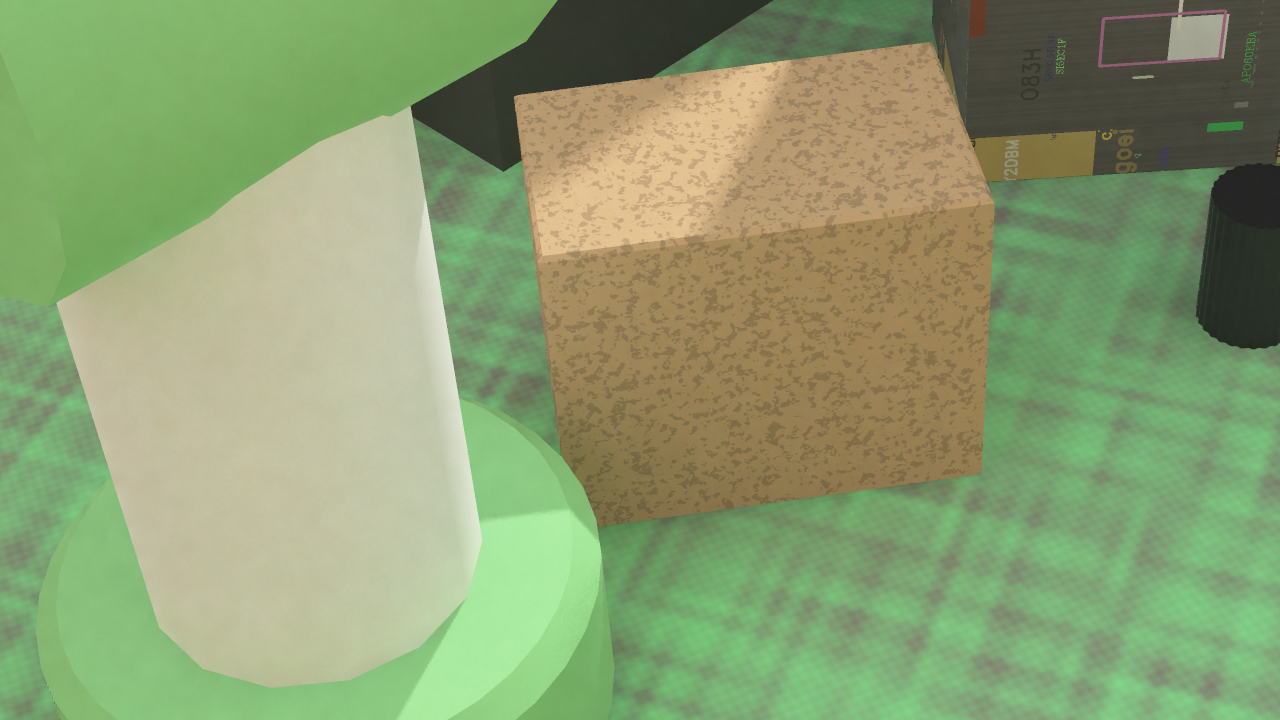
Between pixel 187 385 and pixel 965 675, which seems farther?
pixel 965 675

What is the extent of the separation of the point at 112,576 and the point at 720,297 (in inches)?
4.10

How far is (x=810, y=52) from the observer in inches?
19.68

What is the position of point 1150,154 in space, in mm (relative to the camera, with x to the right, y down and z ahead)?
(102, -41, 458)

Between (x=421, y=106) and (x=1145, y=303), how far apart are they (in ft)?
0.517

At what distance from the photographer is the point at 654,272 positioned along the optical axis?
1.186ft

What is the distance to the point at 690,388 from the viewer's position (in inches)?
14.94

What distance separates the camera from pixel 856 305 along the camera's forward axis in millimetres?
372

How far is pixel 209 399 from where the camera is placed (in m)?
0.294

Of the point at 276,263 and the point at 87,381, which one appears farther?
the point at 87,381

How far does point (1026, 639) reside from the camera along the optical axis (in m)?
0.375

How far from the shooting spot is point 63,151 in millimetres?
239

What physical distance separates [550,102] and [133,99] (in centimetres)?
15.0

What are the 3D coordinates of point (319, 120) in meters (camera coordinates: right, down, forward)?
(-0.037, -0.028, 0.266)

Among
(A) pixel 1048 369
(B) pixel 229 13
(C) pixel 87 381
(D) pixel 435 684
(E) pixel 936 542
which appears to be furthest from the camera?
(A) pixel 1048 369

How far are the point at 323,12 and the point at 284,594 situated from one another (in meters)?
0.097

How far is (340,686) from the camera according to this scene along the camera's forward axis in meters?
0.332

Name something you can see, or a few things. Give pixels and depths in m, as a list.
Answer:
- box (761, 281): 0.366 m
